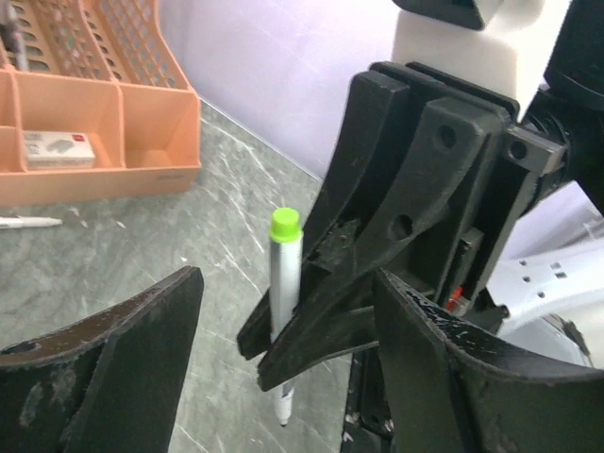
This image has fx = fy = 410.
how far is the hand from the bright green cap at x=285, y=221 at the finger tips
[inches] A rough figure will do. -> Around 1 inch, I'd say.
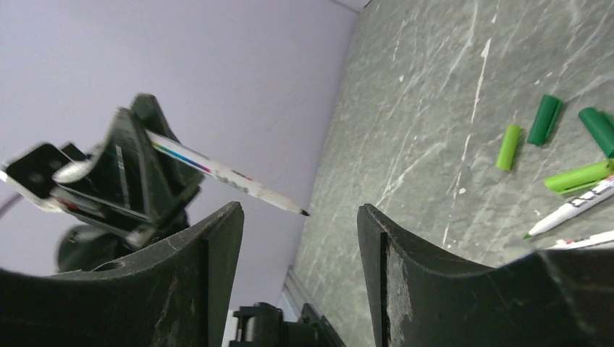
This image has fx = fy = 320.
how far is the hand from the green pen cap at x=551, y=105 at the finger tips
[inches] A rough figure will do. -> Around 9 inches, I'd say.
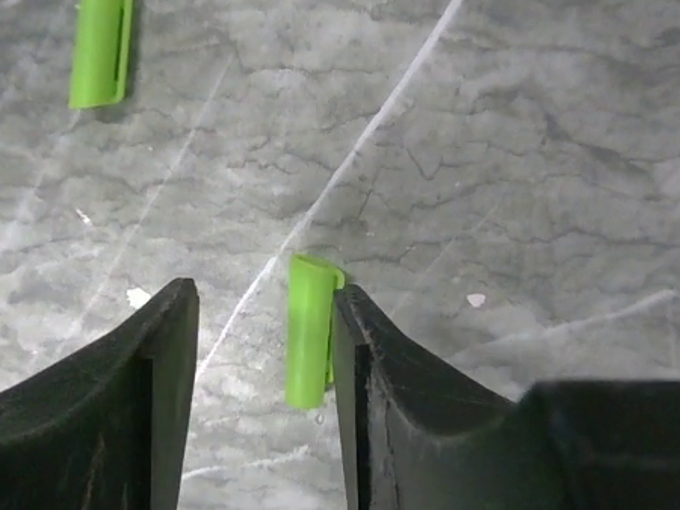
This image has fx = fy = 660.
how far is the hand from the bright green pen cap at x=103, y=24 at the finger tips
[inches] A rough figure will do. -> Around 4 inches, I'd say.
